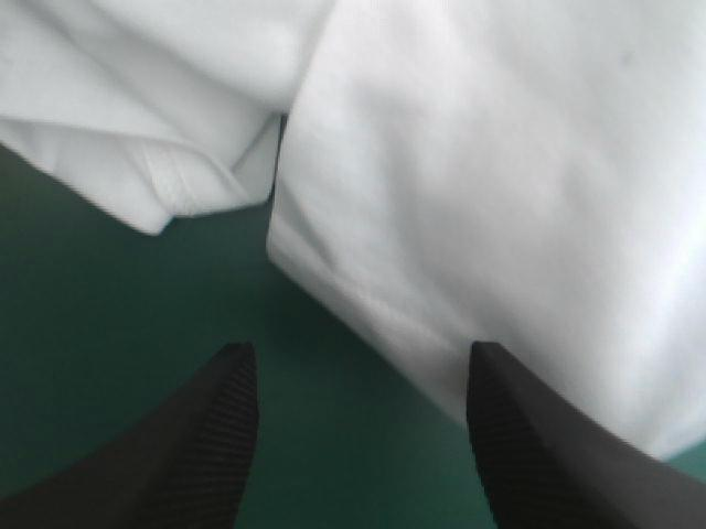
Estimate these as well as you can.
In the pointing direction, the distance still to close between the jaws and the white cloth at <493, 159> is 1.3 cm.
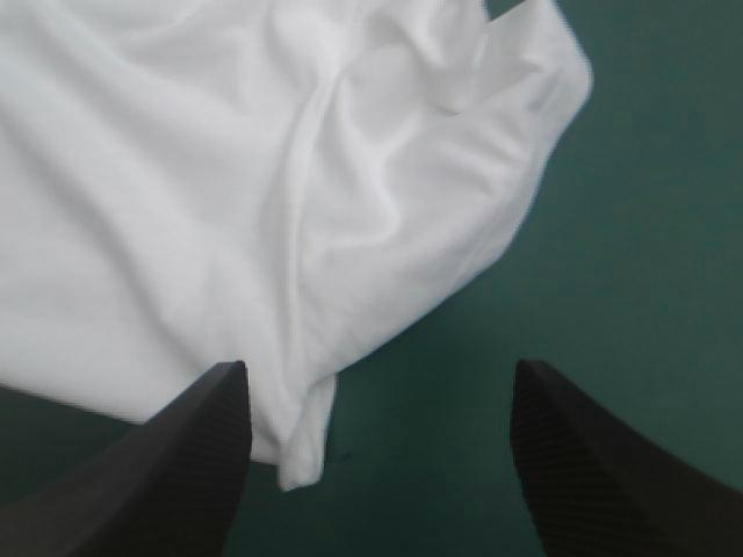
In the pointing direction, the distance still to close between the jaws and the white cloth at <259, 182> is 18.0 cm.
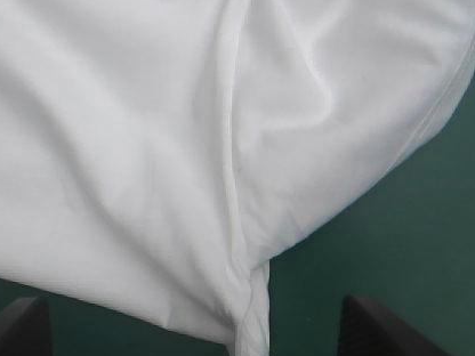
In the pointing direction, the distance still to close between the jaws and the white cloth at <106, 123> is 17.8 cm.
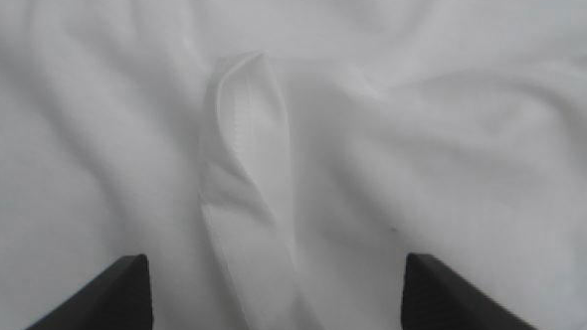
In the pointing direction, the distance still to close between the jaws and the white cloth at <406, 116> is 6.2 cm.
